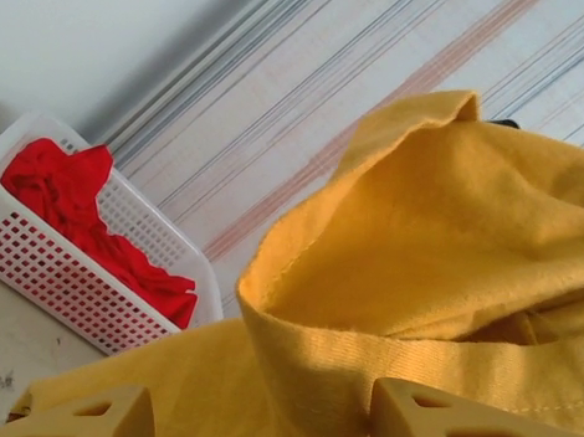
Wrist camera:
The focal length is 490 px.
Q1. Okay, so there's the yellow cloth located at [470, 258]. Is the basket located at [5, 237] farther from the camera than that, or closer?
A1. farther

Q2. Seen in the photo, is the basket located at [5, 237] positioned left or right of the yellow cloth located at [470, 258]?
A2. left

Q3. Down or up in the image: which way moves the gripper toward the yellow cloth located at [470, 258]?
A3. up

